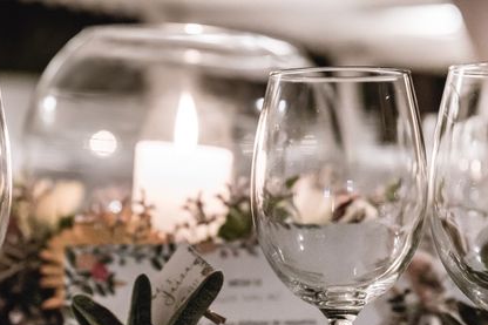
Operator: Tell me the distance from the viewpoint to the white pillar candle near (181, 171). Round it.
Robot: Roughly 104 cm from the viewpoint.
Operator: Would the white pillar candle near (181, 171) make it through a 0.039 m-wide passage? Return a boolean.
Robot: False
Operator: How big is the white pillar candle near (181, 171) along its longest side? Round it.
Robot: Approximately 9 cm.
